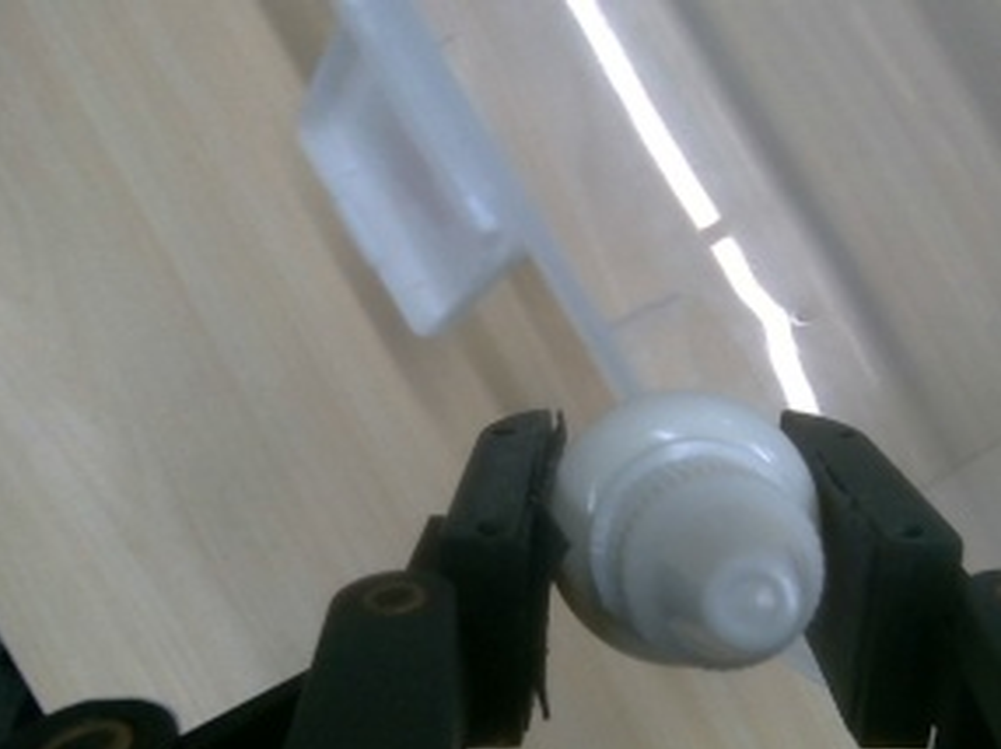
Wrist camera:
The small white bottle at x=684, y=491 has a width of 3 cm.
The depth of the small white bottle at x=684, y=491 is 7 cm.
